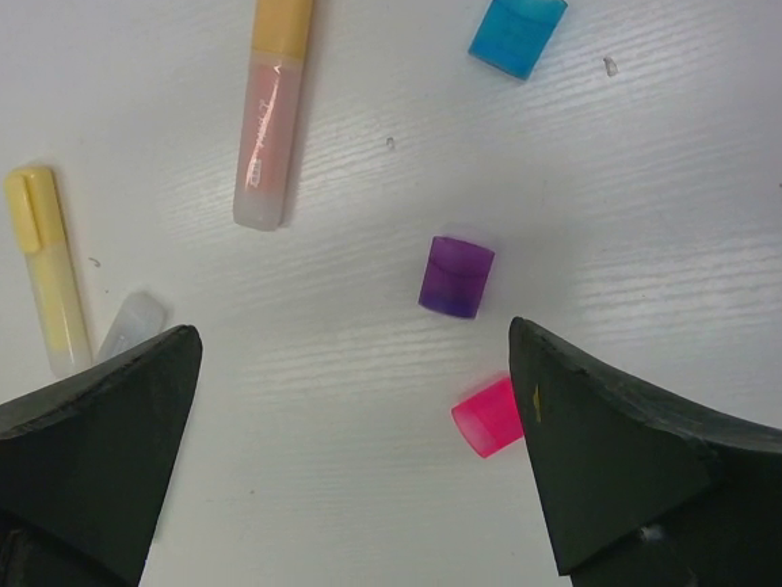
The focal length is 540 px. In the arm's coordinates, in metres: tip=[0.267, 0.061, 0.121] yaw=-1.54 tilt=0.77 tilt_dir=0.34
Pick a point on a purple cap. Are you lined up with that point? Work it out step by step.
Purple cap: pixel (457, 267)
Where the gripper would land if lowered vertically: (421, 277)
Offset right in the picture ≈ 0.018 m
Offset up in the picture ≈ 0.006 m
Picture right, in the arm's axes = (cos(yaw), sin(yaw)) = (cos(-1.54), sin(-1.54)) = (0.031, -1.000)
Picture up, in the arm's axes = (-sin(yaw), cos(yaw)) = (1.000, 0.031)
Move = offset right × picture right + offset up × picture up = 0.018 × (0.031, -1.000) + 0.006 × (1.000, 0.031) = (0.007, -0.018) m
New position = tip + move = (0.267, 0.061) + (0.007, -0.018) = (0.274, 0.043) m
Distance to move = √(0.007² + (-0.018)²) = 0.019 m
Lined up (within 0.02 m)? 0.019 < 0.02, so yes
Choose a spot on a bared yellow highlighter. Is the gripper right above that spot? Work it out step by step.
Bared yellow highlighter: pixel (30, 186)
Where the gripper would land if lowered vertically: (421, 277)
Offset right in the picture ≈ -0.201 m
Offset up in the picture ≈ 0.043 m
Picture right, in the arm's axes = (cos(yaw), sin(yaw)) = (cos(-1.54), sin(-1.54)) = (0.031, -1.000)
Picture up, in the arm's axes = (-sin(yaw), cos(yaw)) = (1.000, 0.031)
Move = offset right × picture right + offset up × picture up = -0.201 × (0.031, -1.000) + 0.043 × (1.000, 0.031) = (0.037, 0.202) m
New position = tip + move = (0.267, 0.061) + (0.037, 0.202) = (0.304, 0.263) m
Distance to move = √(0.037² + 0.202²) = 0.205 m
Lined up (within 0.02 m)? 0.205 ≥ 0.02, so no
